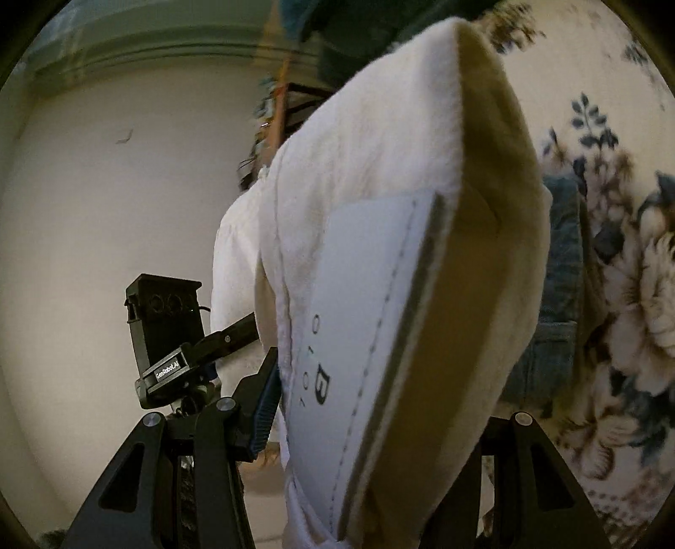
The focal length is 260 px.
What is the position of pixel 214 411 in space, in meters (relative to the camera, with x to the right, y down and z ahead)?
(-0.039, 0.040, 0.071)

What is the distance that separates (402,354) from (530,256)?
3.8cm

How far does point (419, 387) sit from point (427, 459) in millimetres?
21

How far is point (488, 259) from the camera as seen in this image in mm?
46

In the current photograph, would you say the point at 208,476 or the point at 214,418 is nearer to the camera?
the point at 208,476

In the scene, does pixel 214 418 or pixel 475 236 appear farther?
pixel 214 418

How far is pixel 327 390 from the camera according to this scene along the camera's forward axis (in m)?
0.060

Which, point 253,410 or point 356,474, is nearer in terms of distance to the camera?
point 356,474

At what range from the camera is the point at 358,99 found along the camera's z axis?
62mm

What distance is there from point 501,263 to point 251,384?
0.089 m

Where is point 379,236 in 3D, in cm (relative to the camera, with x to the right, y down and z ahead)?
(0.8, -1.0, 5.1)

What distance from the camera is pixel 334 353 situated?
0.195ft

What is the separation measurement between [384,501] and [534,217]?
0.248ft

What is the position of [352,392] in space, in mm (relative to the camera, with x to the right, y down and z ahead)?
(3, 22, 51)

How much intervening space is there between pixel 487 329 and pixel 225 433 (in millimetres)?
74

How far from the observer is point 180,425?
0.066m

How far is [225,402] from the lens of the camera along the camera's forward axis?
2.98 inches

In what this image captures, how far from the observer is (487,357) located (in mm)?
48

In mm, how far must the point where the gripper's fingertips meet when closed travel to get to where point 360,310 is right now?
83

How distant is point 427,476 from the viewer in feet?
0.155

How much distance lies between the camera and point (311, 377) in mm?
68

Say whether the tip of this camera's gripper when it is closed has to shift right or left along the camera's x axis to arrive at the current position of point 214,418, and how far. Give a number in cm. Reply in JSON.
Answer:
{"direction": "left", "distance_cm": 3.9}

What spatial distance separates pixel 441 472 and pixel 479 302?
0.041 metres

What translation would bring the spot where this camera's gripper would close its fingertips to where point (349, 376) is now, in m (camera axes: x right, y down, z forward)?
(0.002, -0.018, -0.076)
